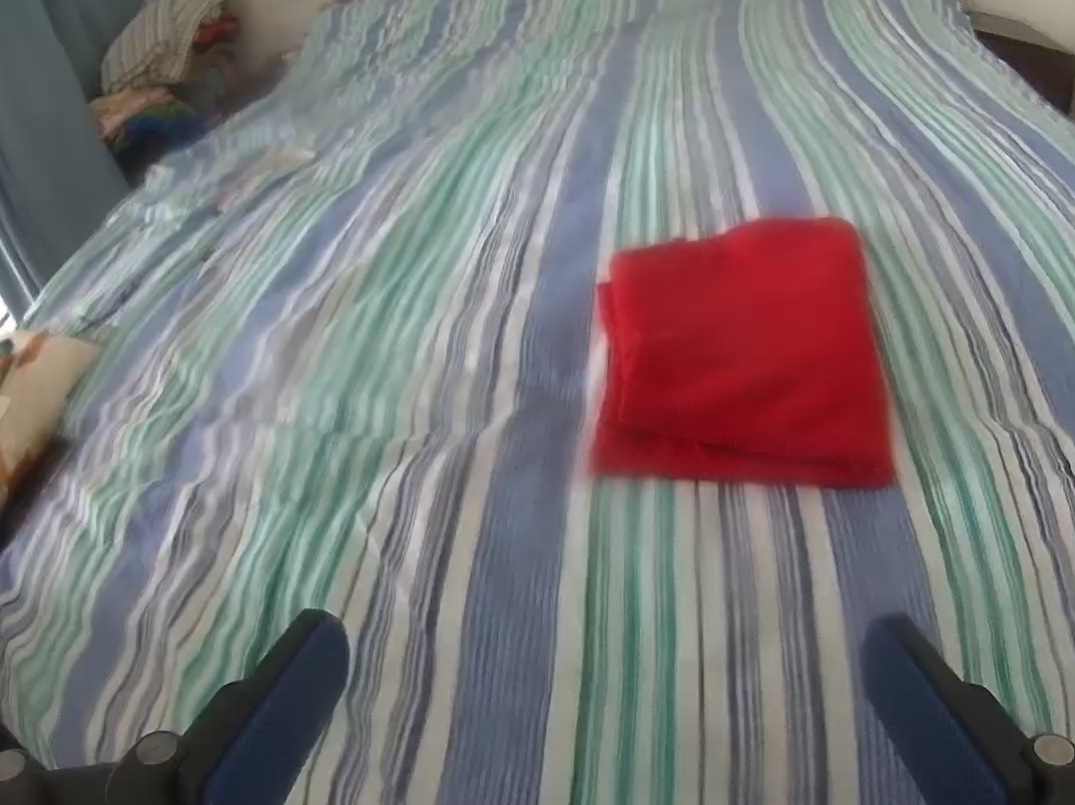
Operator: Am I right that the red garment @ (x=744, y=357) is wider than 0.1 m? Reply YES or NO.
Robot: YES
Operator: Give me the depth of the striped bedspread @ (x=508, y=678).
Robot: That's 11.6 in.
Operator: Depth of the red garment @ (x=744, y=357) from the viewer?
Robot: About 16.0 in from the camera.
